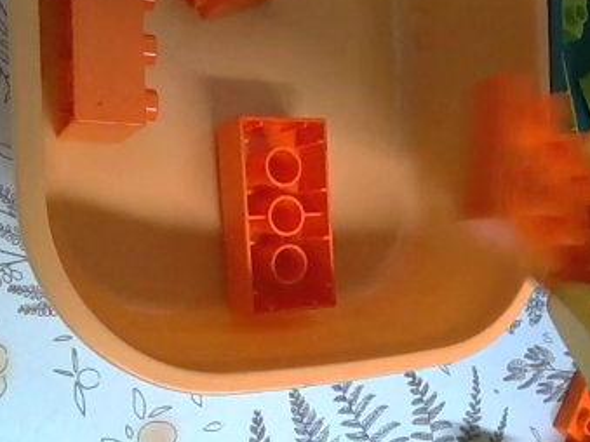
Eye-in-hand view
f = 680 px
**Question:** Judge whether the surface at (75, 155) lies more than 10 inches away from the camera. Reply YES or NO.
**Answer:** NO

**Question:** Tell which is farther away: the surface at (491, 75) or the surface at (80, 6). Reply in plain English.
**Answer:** Comparing how far the surface at (491, 75) and the surface at (80, 6) are from the camera, the farther is the surface at (491, 75).

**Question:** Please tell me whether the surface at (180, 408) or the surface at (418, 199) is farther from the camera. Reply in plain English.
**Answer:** Looking at the surface at (180, 408) and the surface at (418, 199), the one further back is the surface at (418, 199).

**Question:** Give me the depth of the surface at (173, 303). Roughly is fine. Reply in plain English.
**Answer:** Judging by eye, the surface at (173, 303) is 9 inches from the camera.

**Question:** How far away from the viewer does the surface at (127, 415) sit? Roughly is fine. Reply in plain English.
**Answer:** Measured from the camera, the surface at (127, 415) is 9 inches away.

